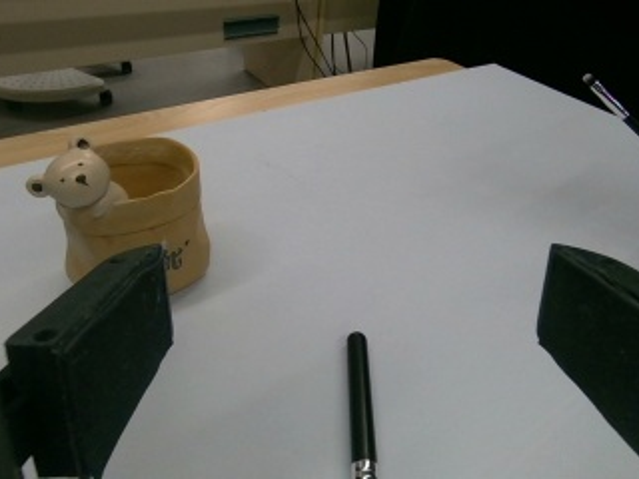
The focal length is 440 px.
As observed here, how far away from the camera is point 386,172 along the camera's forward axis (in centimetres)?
40.2

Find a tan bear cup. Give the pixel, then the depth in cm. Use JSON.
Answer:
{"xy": [134, 210], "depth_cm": 21.9}

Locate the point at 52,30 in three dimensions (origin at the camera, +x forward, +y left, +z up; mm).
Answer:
(1187, 747, 584)

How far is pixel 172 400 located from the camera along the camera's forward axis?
21.9 centimetres

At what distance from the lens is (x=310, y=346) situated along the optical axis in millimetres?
251

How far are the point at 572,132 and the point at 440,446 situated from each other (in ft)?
1.417

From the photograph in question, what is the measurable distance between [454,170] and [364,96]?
0.176 meters

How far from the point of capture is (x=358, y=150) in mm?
428

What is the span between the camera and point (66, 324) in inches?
2.45

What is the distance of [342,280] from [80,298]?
23.1 cm

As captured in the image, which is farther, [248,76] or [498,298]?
[248,76]

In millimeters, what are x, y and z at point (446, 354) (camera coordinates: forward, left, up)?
(255, -74, -67)

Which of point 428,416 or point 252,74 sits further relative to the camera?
point 252,74

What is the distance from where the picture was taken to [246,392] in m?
0.226

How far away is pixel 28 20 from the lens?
3.753 feet

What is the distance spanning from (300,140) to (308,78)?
4.782ft

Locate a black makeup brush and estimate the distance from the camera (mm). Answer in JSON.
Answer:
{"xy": [360, 406], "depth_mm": 216}

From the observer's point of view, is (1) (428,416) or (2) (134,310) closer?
(2) (134,310)

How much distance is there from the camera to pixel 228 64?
2.205m
